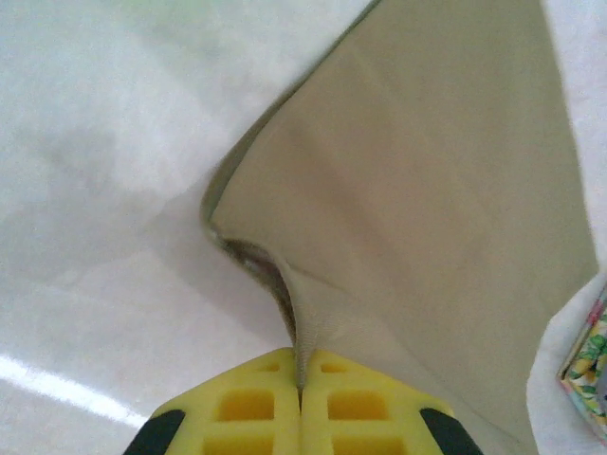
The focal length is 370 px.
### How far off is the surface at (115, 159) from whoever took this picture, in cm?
18.4 cm

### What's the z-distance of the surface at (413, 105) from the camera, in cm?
26.6 cm

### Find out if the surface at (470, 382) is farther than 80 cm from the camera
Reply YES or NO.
NO

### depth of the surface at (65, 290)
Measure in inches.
7.2 in

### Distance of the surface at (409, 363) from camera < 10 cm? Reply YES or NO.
NO

